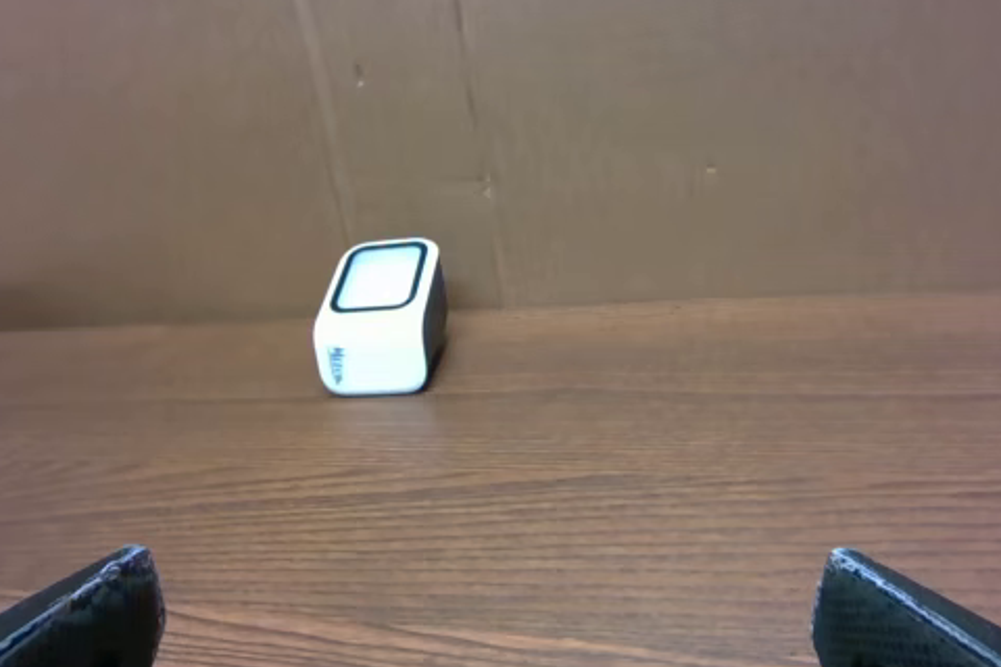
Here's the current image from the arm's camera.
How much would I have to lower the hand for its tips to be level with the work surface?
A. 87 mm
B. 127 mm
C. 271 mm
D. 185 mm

D

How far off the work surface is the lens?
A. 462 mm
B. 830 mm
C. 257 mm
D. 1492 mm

C

